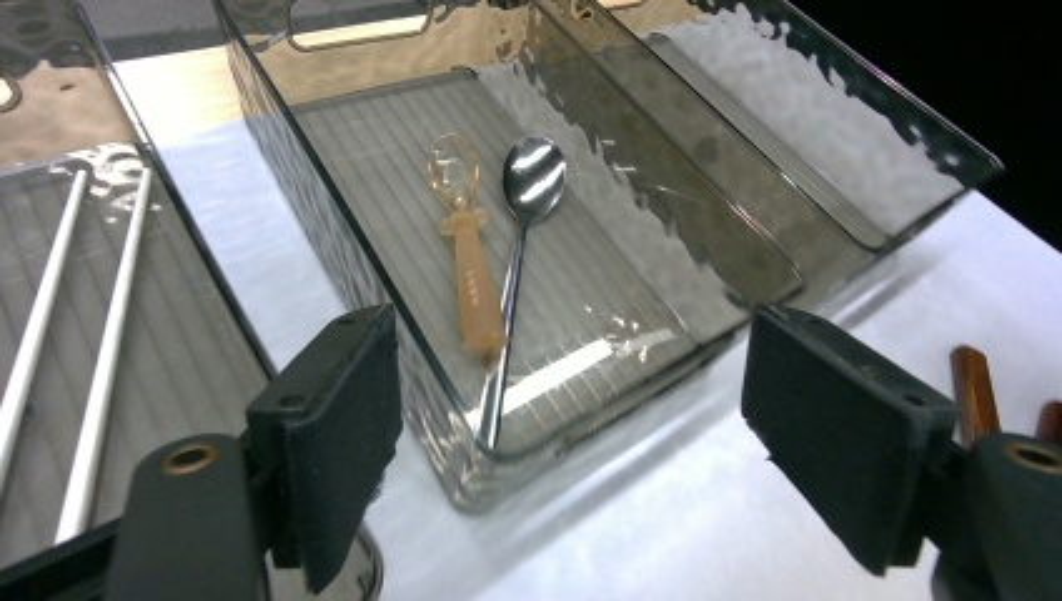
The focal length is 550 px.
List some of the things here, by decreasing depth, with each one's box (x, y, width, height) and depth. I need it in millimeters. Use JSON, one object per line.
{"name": "transparent gray plastic bin", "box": [614, 0, 388, 253], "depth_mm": 362}
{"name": "tan plastic utensil", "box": [428, 133, 78, 228], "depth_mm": 313}
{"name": "brown wooden handle", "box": [1037, 401, 25, 42], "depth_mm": 301}
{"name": "brown wooden handle", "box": [952, 346, 47, 100], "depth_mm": 300}
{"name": "silver metal spoon", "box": [478, 138, 88, 310], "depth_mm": 288}
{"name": "transparent gray plastic bin", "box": [215, 0, 782, 511], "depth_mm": 267}
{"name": "brown wooden handle", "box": [443, 210, 63, 151], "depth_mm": 253}
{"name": "transparent gray plastic bin", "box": [0, 0, 383, 598], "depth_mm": 218}
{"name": "white stick", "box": [55, 168, 98, 375], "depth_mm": 185}

